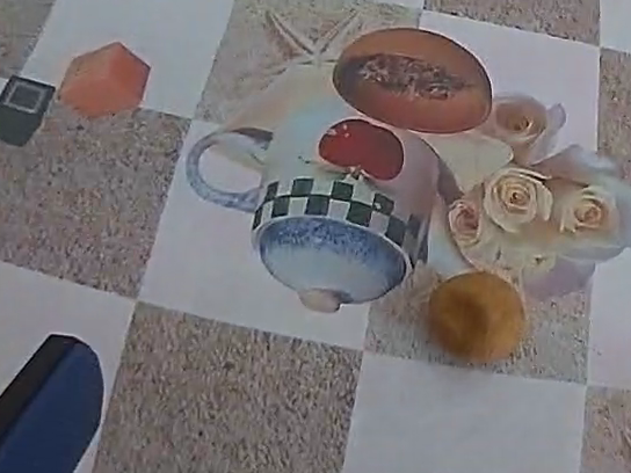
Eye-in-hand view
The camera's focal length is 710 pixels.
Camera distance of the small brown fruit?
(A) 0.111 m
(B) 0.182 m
B
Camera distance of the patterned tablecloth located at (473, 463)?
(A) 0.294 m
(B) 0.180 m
B
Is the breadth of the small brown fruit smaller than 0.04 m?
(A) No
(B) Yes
B
